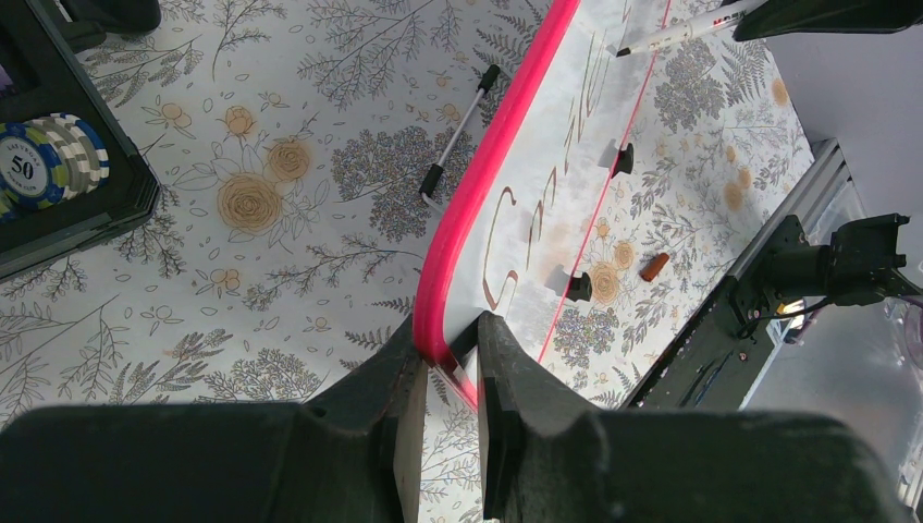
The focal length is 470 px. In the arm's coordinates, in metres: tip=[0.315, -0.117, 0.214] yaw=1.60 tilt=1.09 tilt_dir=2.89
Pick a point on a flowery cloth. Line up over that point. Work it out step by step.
Flowery cloth: at (286, 100)
Spot straight below the gripper: (320, 330)
Error right in the picture ≈ -0.033 m
Error up in the picture ≈ 0.159 m
Picture right, in the arm's axes = (cos(yaw), sin(yaw)) = (cos(1.60), sin(1.60)) = (-0.029, 1.000)
Picture up, in the arm's axes = (-sin(yaw), cos(yaw)) = (-1.000, -0.029)
Move = error right × picture right + error up × picture up = -0.033 × (-0.029, 1.000) + 0.159 × (-1.000, -0.029) = (-0.158, -0.038) m
Goal = tip + move = (0.315, -0.117) + (-0.158, -0.038) = (0.157, -0.155) m
Distance to move = √((-0.158)² + (-0.038)²) = 0.163 m
Lined up before the move (within 0.02 m)? 0.163 ≥ 0.02, so no
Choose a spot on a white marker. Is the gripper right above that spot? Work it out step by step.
White marker: at (690, 32)
Spot straight below the gripper: (320, 330)
Error right in the picture ≈ 0.124 m
Error up in the picture ≈ 0.143 m
Picture right, in the arm's axes = (cos(yaw), sin(yaw)) = (cos(1.60), sin(1.60)) = (-0.029, 1.000)
Picture up, in the arm's axes = (-sin(yaw), cos(yaw)) = (-1.000, -0.029)
Move = error right × picture right + error up × picture up = 0.124 × (-0.029, 1.000) + 0.143 × (-1.000, -0.029) = (-0.147, 0.120) m
Goal = tip + move = (0.315, -0.117) + (-0.147, 0.120) = (0.168, 0.003) m
Distance to move = √((-0.147)² + 0.120²) = 0.190 m
Lined up (within 0.02 m)? 0.190 ≥ 0.02, so no
